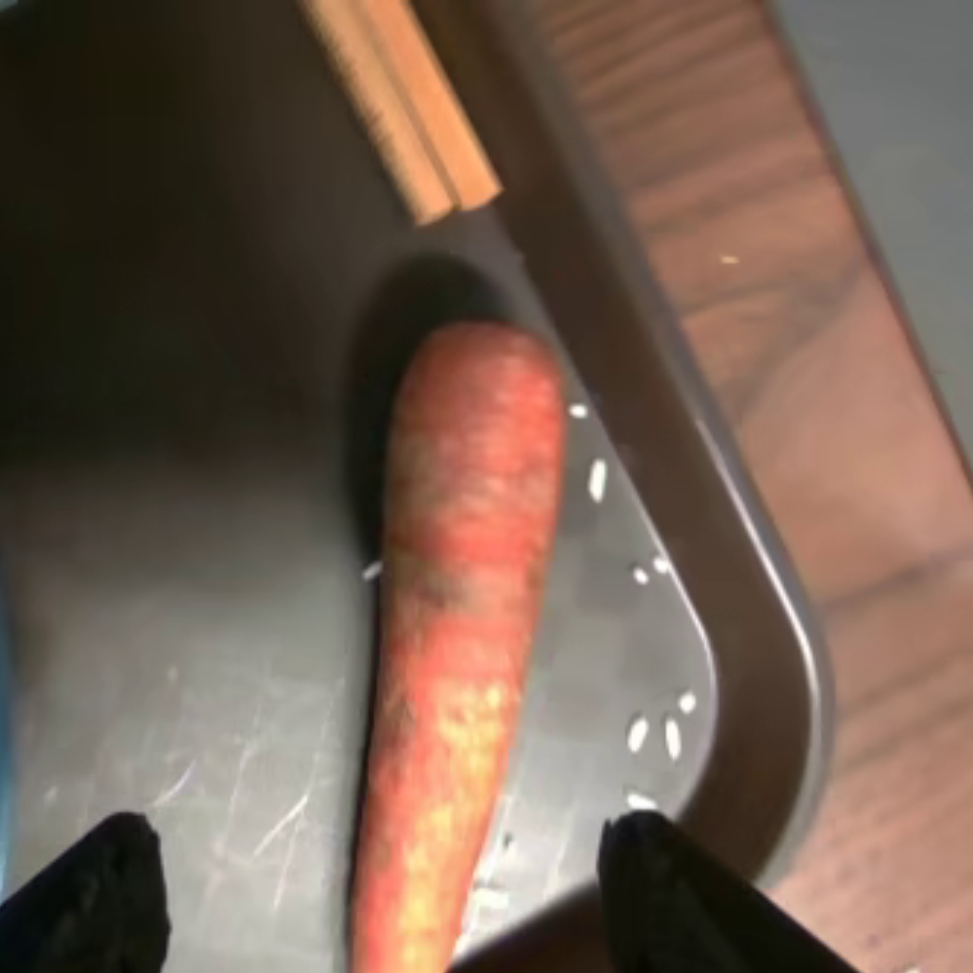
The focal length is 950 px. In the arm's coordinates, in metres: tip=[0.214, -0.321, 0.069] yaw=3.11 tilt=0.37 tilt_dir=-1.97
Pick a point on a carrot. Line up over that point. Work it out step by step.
Carrot: at (474, 451)
Spot straight below the gripper: (312, 671)
Gap right in the image: about 0.022 m
Gap up in the image: about 0.040 m
Image right, in the arm's axes = (cos(yaw), sin(yaw)) = (cos(3.11), sin(3.11)) = (-1.000, 0.032)
Image up, in the arm's axes = (-sin(yaw), cos(yaw)) = (-0.032, -1.000)
Move = gap right * image right + gap up * image up = 0.022 * (-1.000, 0.032) + 0.040 * (-0.032, -1.000) = (-0.023, -0.039) m
Goal = tip + move = (0.214, -0.321) + (-0.023, -0.039) = (0.191, -0.360) m
Distance to move = sqrt((-0.023)^2 + (-0.039)^2) = 0.045 m
Lined up before the move (within 0.02 m)? 0.045 >= 0.02, so no
